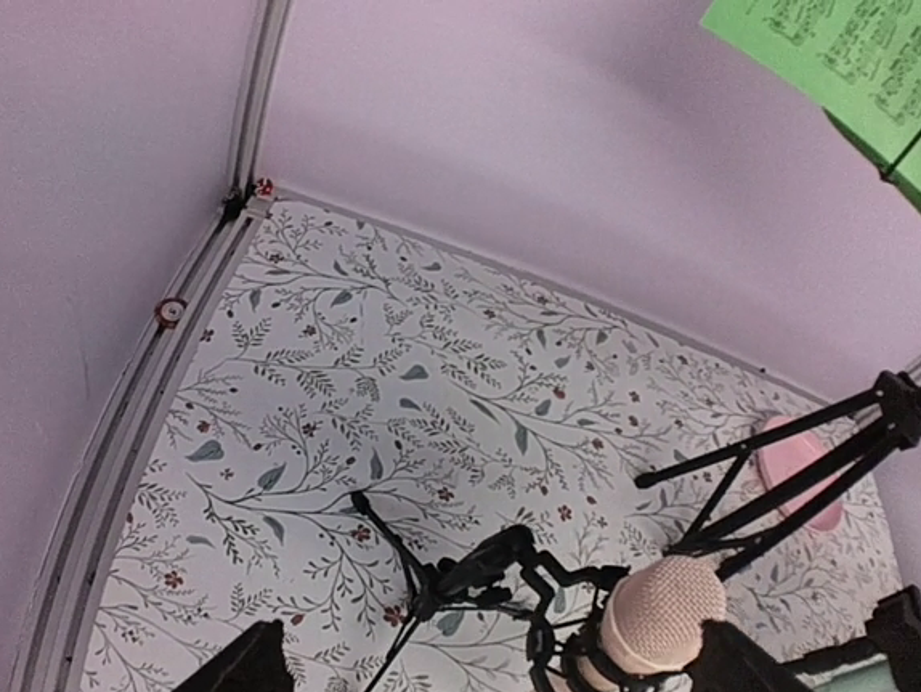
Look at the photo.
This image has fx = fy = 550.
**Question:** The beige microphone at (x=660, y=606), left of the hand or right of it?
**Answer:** Right

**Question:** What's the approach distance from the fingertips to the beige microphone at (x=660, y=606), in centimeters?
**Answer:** 8.2 cm

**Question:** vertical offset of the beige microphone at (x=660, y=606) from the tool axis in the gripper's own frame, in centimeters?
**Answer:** 8.4 cm down

